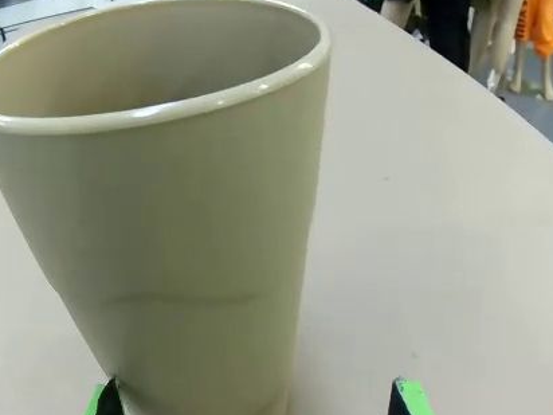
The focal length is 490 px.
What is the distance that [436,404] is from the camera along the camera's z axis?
19.8 cm

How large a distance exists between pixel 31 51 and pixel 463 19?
6.307 ft

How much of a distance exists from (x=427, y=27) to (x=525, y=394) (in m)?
1.840

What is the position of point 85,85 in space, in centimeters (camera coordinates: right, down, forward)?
(-5.7, -3.8, 13.7)

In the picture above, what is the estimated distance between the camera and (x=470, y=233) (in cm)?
29.2

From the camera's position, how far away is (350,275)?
264mm

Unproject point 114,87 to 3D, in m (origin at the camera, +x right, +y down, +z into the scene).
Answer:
(-0.050, -0.038, 0.144)

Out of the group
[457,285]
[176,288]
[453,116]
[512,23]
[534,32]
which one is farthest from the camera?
[534,32]

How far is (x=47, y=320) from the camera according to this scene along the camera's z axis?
240 millimetres

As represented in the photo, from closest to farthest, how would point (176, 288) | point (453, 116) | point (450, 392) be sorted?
1. point (176, 288)
2. point (450, 392)
3. point (453, 116)

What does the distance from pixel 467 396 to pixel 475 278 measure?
3.13 inches

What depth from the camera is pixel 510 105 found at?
2380 millimetres

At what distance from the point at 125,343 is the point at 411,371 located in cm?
14.8

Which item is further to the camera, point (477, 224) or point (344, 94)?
point (344, 94)

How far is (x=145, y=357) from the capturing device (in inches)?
4.67

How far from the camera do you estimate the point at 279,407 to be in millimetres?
172

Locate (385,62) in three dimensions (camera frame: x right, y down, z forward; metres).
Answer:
(0.122, -0.162, 0.520)

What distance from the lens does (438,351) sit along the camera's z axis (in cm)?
22.2

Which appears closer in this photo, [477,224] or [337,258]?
[337,258]

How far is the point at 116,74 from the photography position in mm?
142

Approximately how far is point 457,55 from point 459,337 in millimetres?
1831

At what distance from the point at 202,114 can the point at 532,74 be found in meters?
3.253

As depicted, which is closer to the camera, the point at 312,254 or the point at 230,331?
the point at 230,331
